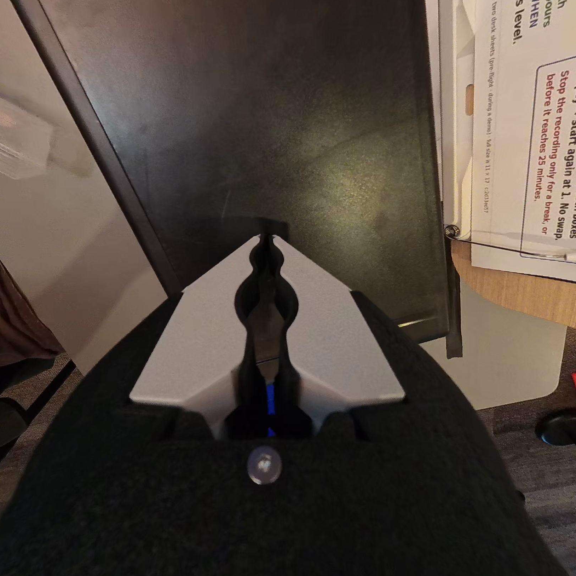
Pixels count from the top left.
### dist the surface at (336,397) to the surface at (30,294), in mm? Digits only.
491

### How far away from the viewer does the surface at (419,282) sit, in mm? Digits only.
176

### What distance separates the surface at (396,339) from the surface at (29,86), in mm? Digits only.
427

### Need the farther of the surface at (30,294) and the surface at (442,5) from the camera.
surface at (30,294)

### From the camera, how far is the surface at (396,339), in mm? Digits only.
82

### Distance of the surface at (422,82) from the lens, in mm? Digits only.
126

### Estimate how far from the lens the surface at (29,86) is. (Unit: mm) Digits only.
270

